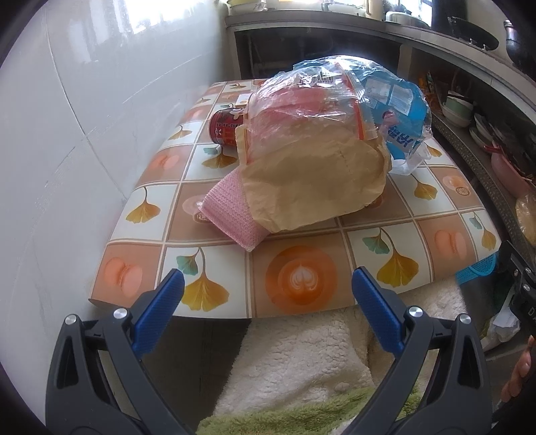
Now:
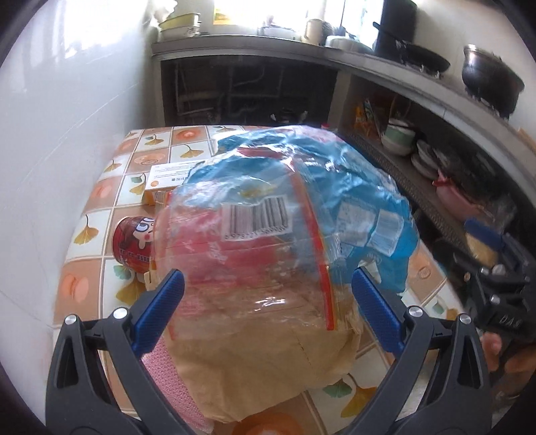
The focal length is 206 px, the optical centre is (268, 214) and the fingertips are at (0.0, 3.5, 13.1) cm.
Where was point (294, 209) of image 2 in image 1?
[338, 78]
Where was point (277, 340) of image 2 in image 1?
[324, 148]
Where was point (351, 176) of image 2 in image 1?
[374, 69]
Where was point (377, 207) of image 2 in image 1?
[391, 82]
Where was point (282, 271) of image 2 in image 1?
[329, 104]
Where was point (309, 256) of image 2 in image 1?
[345, 94]
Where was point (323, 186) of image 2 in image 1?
[357, 72]
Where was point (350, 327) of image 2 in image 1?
[381, 154]
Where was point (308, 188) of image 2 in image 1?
[347, 71]
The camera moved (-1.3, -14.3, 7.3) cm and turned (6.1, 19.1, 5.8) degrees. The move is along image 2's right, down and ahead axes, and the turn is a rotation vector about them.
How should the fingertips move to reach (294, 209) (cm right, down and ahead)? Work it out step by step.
Match in image 1: (338, 78)
Lens distortion: too large to triangulate
Estimated depth ≈ 13.7 cm
Right of the camera = (x - centre x) * depth / focal length = (294 - 268) * 13.7 / 206 = 1.7 cm
Down from the camera = (y - centre y) * depth / focal length = (209 - 214) * 13.7 / 206 = -0.3 cm
From the fingertips = (right, down, depth) - fingertips = (1.7, -0.3, 13.7) - (0.0, 3.5, 13.1) = (1.7, -3.8, 0.6) cm
Is that point where the fingertips would close? no
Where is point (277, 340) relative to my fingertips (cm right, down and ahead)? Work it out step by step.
Match in image 1: (324, 148)
Lens distortion: too large to triangulate
Estimated depth ≈ 12.1 cm
Right of the camera ≈ 0.6 cm
Down from the camera ≈ 8.6 cm
From the fingertips = (right, down, depth) - fingertips = (0.6, 8.6, 12.1) - (0.0, 3.5, 13.1) = (0.6, 5.1, -1.0) cm
Is that point where the fingertips would close? no
